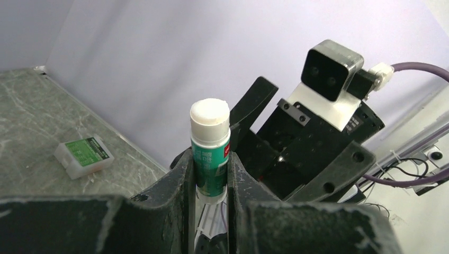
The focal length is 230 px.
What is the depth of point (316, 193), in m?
0.165
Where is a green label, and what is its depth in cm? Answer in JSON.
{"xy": [85, 155], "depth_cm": 56.2}
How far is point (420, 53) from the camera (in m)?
0.624
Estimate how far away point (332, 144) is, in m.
0.195
